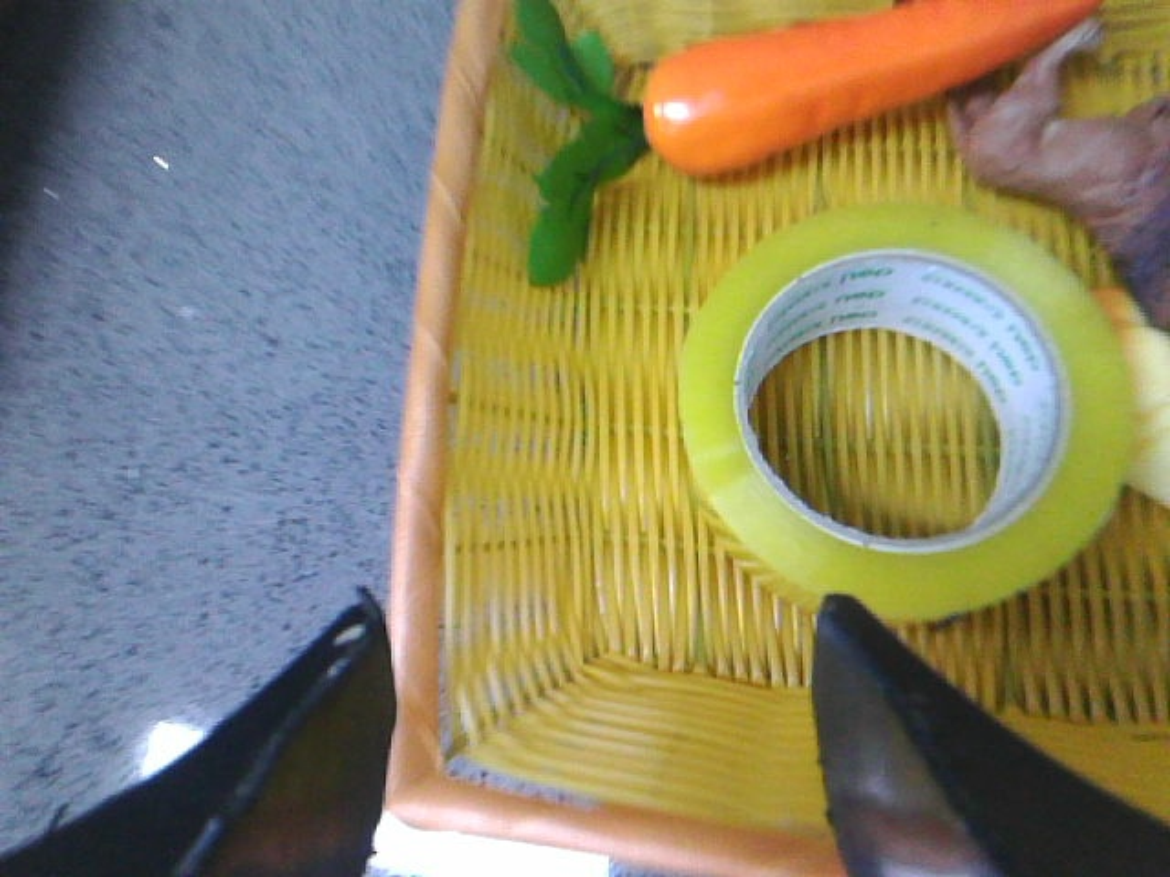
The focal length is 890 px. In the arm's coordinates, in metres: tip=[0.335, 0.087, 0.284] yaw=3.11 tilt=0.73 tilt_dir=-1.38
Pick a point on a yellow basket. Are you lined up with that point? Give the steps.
Yellow basket: pixel (595, 649)
Going straight down, the gripper lands at: (699, 700)
Offset right in the image ≈ -0.032 m
Offset up in the image ≈ 0.017 m
Image right, in the arm's axes = (cos(yaw), sin(yaw)) = (cos(3.11), sin(3.11)) = (-1.000, 0.032)
Image up, in the arm's axes = (-sin(yaw), cos(yaw)) = (-0.032, -1.000)
Move = offset right × image right + offset up × image up = -0.032 × (-1.000, 0.032) + 0.017 × (-0.032, -1.000) = (0.031, -0.018) m
Goal = tip + move = (0.335, 0.087) + (0.031, -0.018) = (0.366, 0.069) m
Length of the move = √(0.031² + (-0.018)²) = 0.036 m
Lined up (within 0.02 m)? 0.036 ≥ 0.02, so no
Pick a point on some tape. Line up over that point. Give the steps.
Tape: pixel (940, 274)
Going straight down, the gripper lands at: (699, 700)
Offset right in the image ≈ 0.076 m
Offset up in the image ≈ 0.106 m
Image right, in the arm's axes = (cos(yaw), sin(yaw)) = (cos(3.11), sin(3.11)) = (-1.000, 0.032)
Image up, in the arm's axes = (-sin(yaw), cos(yaw)) = (-0.032, -1.000)
Move = offset right × image right + offset up × image up = 0.076 × (-1.000, 0.032) + 0.106 × (-0.032, -1.000) = (-0.079, -0.104) m
Goal = tip + move = (0.335, 0.087) + (-0.079, -0.104) = (0.256, -0.017) m
Length of the move = √((-0.079)² + (-0.104)²) = 0.131 m
Lined up already (within 0.02 m)? 0.131 ≥ 0.02, so no
